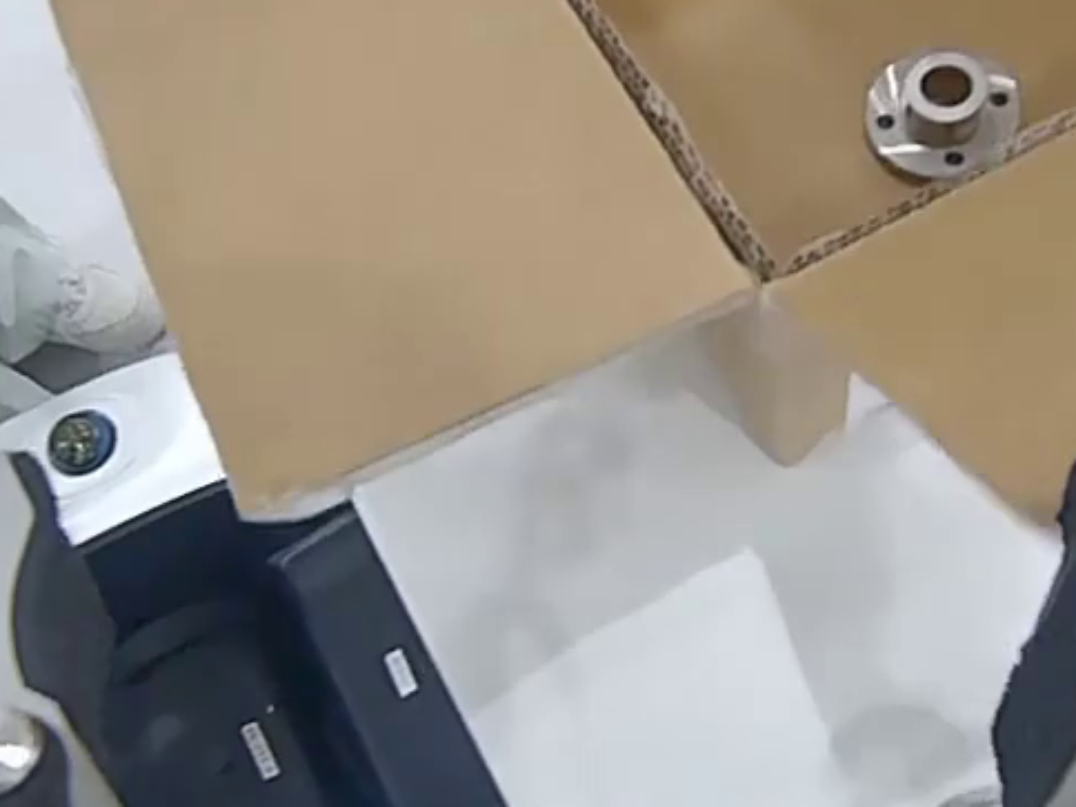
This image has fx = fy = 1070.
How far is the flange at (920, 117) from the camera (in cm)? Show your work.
Actual size ≈ 5.8 cm
Edges: (863, 117), (1021, 117)
Apparent size = 1021 - 863 = 158 px
Distance from the camera = focal length * actual size / apparent size = 1070 * 5.8 / 158 = 39.3 cm
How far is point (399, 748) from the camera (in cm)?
75.9
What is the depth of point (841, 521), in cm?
37.9
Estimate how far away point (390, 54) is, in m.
0.259
